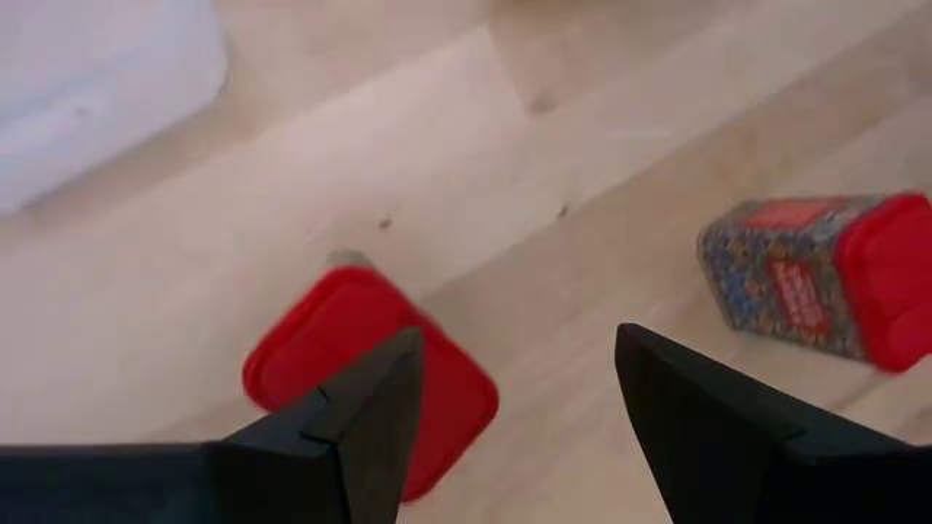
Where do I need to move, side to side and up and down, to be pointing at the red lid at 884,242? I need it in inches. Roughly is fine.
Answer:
6 inches right, then 0 inches up
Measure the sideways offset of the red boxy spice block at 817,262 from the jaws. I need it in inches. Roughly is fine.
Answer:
5 inches right
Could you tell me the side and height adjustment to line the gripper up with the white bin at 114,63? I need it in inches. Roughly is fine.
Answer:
6 inches left, then 3 inches up
